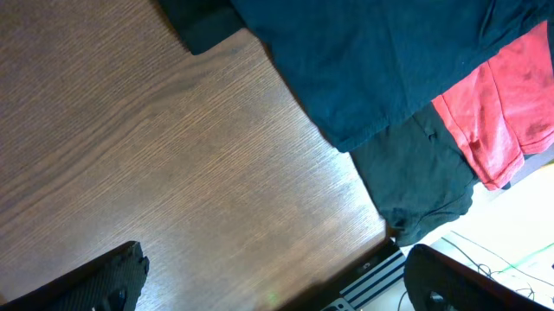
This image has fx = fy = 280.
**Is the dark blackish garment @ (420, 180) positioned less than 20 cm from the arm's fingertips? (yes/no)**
no

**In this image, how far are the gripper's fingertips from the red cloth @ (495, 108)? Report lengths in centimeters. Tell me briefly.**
About 34.5 cm from the red cloth.

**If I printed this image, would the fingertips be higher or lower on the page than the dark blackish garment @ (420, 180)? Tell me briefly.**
In the image, the fingertips appear lower than the dark blackish garment @ (420, 180).

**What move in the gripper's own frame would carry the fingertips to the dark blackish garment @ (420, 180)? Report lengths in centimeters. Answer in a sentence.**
In the end effector's own frame, reaching the dark blackish garment @ (420, 180) takes a move of 17.6 cm right, 9.9 cm down and 22.8 cm forward.

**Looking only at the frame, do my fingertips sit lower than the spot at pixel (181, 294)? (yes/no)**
No.

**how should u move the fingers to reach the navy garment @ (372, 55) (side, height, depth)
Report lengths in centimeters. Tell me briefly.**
Roughly 9.0 cm right, 4.7 cm up and 20.3 cm forward.

